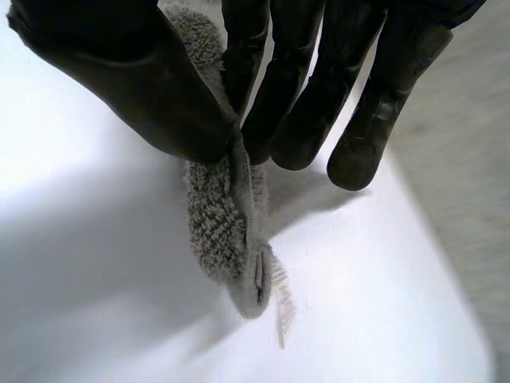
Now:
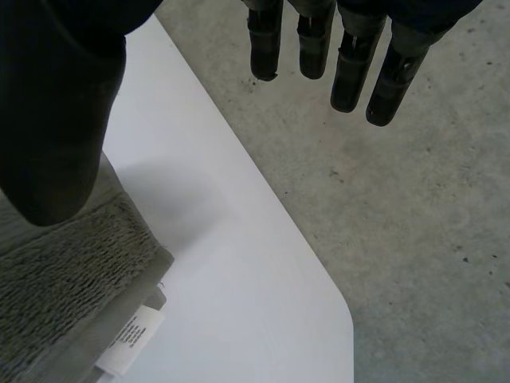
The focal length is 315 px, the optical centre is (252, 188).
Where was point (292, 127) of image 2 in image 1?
[460, 168]
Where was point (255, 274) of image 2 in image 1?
[410, 293]
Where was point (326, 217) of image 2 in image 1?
[481, 257]
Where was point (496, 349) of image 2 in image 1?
out of view
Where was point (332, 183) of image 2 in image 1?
[495, 227]
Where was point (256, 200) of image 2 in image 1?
[414, 230]
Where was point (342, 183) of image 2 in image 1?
[506, 229]
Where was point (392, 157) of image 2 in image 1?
out of view
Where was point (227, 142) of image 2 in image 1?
[393, 175]
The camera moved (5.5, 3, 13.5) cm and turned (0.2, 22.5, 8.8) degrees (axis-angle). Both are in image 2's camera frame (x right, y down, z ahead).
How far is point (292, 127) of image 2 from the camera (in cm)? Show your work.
Match in image 1: (460, 168)
Lens distortion: small
With the camera's turn undone = (460, 168) rotated by (-0.2, -22.5, -8.8) degrees = (309, 154)
Shift in y = 154 − 127 = 27 px
Pixels from centre = 154 − 188 = -34 px
Depth = (focal length × move down − pixels from centre × move ahead) / shift = (315 × 3 − (-34) × 13.5) / 27 = (945 − (-459)) / 27 = 1404 / 27 = 52.0 cm
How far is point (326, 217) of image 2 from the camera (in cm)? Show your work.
Match in image 1: (481, 257)
Lens distortion: small
With the camera's turn undone = (481, 257) rotated by (-0.2, -22.5, -8.8) degrees = (334, 225)
Shift in x = 334 − 326 = 8 px, too small to triangulate
Estimated depth ≈ 55.2 cm
